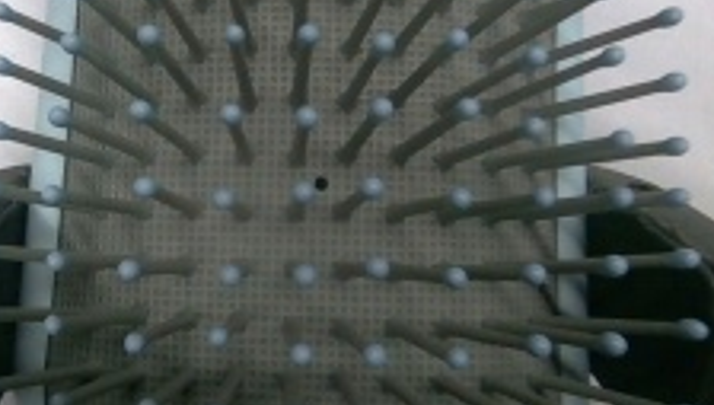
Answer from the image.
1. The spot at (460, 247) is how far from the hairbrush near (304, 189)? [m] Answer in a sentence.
The straight-line distance between the hairbrush near (304, 189) and the spot at (460, 247) is 0.019m.
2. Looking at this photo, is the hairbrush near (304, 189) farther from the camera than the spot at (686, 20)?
no
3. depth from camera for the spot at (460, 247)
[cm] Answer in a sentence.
From the lens, the spot at (460, 247) is about 8.4cm away.
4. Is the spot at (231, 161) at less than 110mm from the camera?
yes
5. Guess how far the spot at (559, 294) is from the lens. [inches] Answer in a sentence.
Measured from the camera, the spot at (559, 294) is 3.4in away.
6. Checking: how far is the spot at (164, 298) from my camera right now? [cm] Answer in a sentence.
The estimated depth of the spot at (164, 298) from the camera is 7.9cm.
